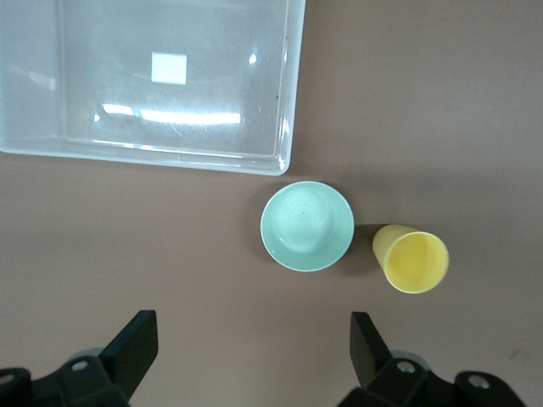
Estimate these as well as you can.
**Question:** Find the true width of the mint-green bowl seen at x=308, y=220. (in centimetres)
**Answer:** 12.4 centimetres

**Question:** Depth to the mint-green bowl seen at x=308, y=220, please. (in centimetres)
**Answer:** 46.6 centimetres

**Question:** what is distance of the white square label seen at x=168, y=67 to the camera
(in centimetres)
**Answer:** 42.7 centimetres

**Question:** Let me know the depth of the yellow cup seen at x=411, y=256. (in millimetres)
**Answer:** 453 millimetres

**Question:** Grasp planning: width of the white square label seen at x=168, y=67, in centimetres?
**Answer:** 4.5 centimetres

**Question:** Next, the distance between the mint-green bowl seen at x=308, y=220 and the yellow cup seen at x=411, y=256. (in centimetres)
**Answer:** 15.1 centimetres

